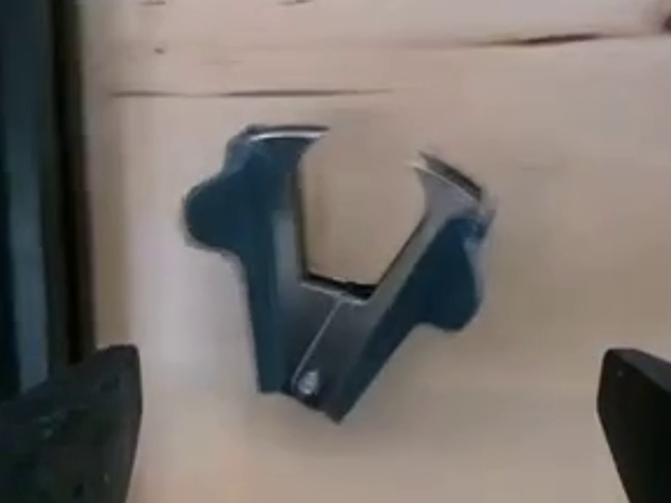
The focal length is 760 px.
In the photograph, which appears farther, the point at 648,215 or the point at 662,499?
the point at 648,215

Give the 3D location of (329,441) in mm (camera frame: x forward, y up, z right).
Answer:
(156, -39, -1)

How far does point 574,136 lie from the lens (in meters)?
0.142

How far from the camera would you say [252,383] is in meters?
0.158

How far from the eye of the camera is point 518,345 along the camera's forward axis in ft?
0.486

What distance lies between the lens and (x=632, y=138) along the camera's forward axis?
14.1 cm

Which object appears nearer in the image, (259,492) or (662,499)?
(662,499)

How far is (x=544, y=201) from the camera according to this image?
0.474 feet

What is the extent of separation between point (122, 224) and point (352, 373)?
5.8cm

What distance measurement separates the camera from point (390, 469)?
15.5cm

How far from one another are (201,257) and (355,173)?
0.037 m

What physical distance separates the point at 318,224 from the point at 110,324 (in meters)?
0.051

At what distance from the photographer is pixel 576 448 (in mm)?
148

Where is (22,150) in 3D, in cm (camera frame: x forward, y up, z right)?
(14.9, 2.0, -6.3)

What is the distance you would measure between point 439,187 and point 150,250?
0.061 m

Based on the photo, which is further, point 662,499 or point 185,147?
point 185,147

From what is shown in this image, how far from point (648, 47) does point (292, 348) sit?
0.281 feet

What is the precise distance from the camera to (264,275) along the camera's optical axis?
0.142 m

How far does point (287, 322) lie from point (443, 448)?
41mm

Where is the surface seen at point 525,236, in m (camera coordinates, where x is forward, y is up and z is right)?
(0.146, 0.003, 0.036)

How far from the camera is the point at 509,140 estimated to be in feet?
0.474
